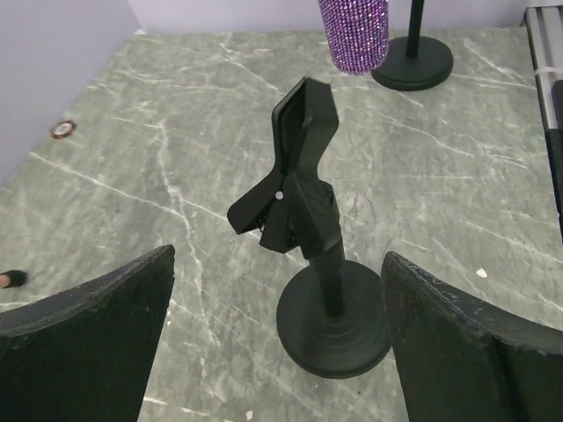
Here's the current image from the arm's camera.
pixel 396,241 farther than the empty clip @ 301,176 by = 8.6 in.
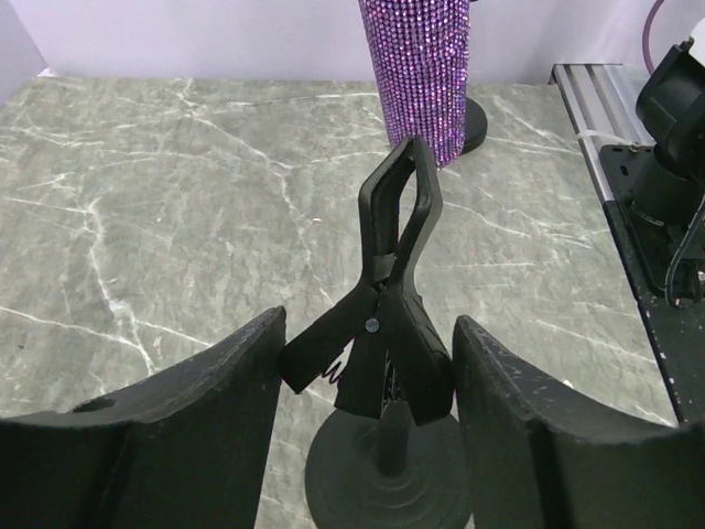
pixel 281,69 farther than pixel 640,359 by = 12.7 in.
